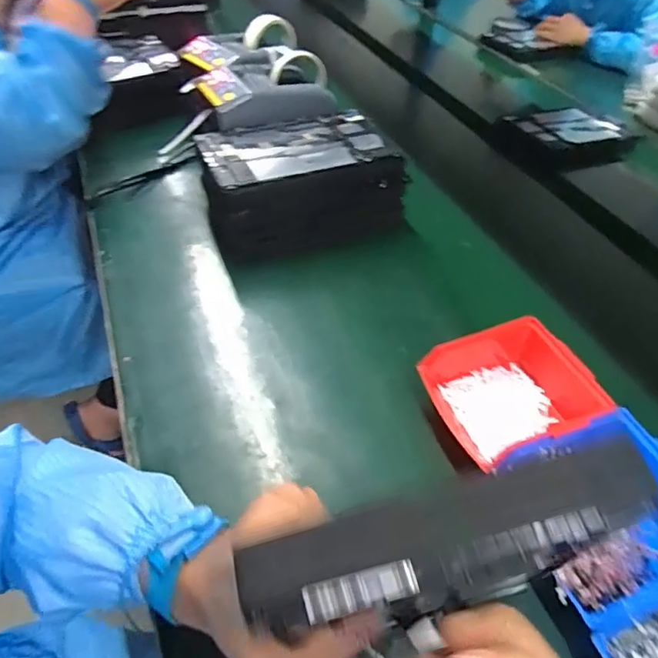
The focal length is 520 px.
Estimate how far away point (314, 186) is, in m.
0.653
